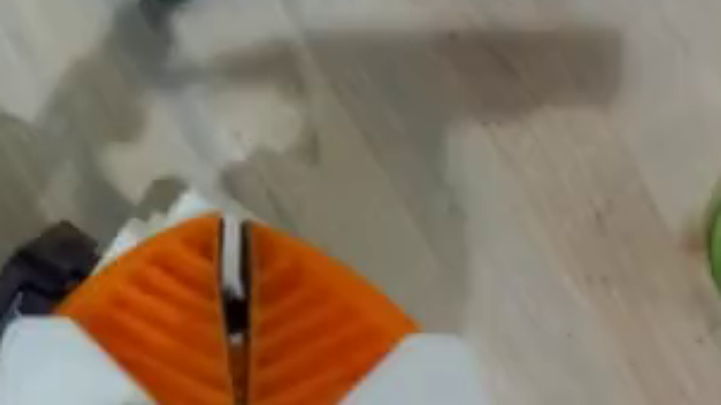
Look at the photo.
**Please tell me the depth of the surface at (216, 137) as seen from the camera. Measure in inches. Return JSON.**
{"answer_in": 15}

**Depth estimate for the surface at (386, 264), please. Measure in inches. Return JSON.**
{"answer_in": 16}

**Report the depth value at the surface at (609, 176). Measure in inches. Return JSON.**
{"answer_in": 16}

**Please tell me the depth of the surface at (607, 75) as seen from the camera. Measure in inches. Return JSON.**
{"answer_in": 15}

